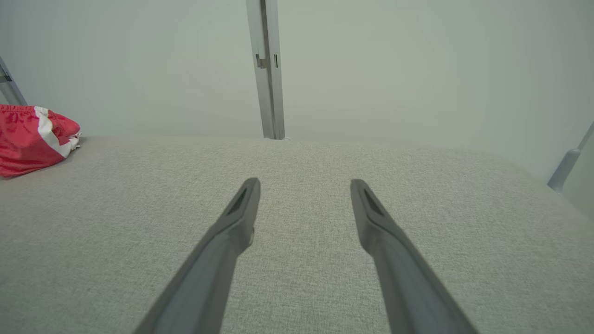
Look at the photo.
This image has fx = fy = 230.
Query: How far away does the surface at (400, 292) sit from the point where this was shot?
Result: Approx. 6.2 centimeters
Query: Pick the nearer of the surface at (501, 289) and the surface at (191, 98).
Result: The surface at (501, 289)
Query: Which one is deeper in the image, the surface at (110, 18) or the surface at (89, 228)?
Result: The surface at (110, 18)
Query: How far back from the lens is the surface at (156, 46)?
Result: Approx. 69.7 centimeters
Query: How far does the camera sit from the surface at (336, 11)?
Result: Approx. 59.7 centimeters
